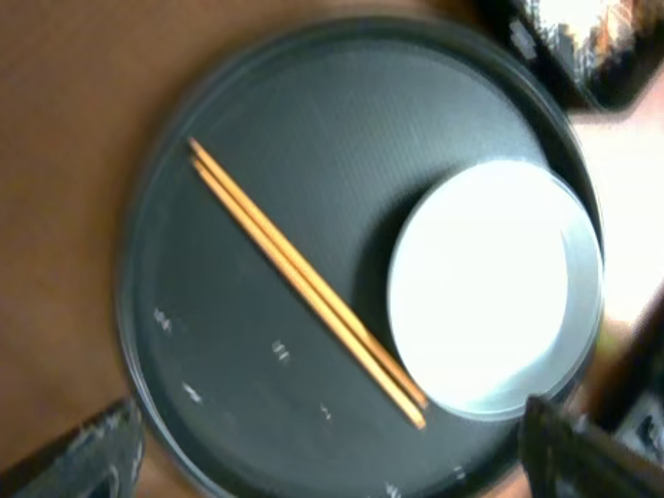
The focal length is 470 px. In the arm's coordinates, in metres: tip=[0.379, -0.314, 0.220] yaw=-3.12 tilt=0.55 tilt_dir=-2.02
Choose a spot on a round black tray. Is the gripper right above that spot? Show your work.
Round black tray: at (367, 105)
Spot straight below the gripper: (242, 317)
Gap right in the image ≈ 0.085 m
Gap up in the image ≈ 0.153 m
Image right, in the arm's axes = (cos(yaw), sin(yaw)) = (cos(-3.12), sin(-3.12)) = (-1.000, -0.022)
Image up, in the arm's axes = (-sin(yaw), cos(yaw)) = (0.022, -1.000)
Move = gap right × image right + gap up × image up = 0.085 × (-1.000, -0.022) + 0.153 × (0.022, -1.000) = (-0.082, -0.155) m
Goal = tip + move = (0.379, -0.314) + (-0.082, -0.155) = (0.297, -0.469) m
Length of the move = √((-0.082)² + (-0.155)²) = 0.175 m
Lined up (within 0.02 m)? 0.175 ≥ 0.02, so no
